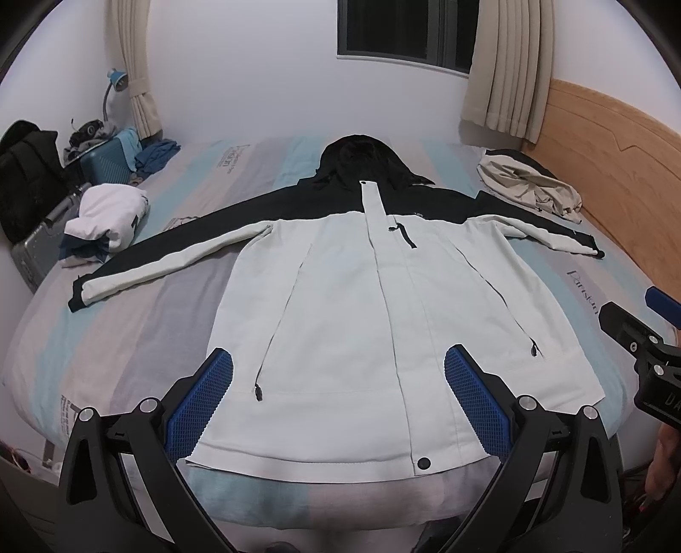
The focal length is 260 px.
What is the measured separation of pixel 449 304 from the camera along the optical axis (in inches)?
15.34

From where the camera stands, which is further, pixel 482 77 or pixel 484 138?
pixel 484 138

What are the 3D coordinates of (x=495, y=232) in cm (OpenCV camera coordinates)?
(35.9, -10.9, 51.5)

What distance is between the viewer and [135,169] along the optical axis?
90.4 centimetres

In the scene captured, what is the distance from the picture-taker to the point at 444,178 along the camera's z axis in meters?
0.854

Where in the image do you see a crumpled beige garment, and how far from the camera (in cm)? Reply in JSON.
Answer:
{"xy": [528, 187], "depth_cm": 78.1}

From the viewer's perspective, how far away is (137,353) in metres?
0.309

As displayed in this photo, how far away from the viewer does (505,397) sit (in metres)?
0.068

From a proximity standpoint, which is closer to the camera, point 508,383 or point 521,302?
point 508,383

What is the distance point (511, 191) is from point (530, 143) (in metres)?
0.587

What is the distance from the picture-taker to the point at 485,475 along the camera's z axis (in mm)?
202

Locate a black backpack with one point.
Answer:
[25,179]

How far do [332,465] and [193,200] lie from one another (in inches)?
31.22

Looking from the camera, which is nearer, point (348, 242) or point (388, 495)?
point (388, 495)

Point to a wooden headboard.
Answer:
(616, 169)

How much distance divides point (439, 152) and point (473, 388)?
1.177 meters

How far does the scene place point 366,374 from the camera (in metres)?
0.307

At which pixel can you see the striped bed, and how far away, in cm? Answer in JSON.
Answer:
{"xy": [127, 323], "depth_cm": 34.7}

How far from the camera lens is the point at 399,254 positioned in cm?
48.7

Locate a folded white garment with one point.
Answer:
(106,221)

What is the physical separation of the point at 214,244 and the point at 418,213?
0.489 m

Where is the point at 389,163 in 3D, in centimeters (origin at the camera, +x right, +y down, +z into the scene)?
(15.8, -36.1, 75.0)
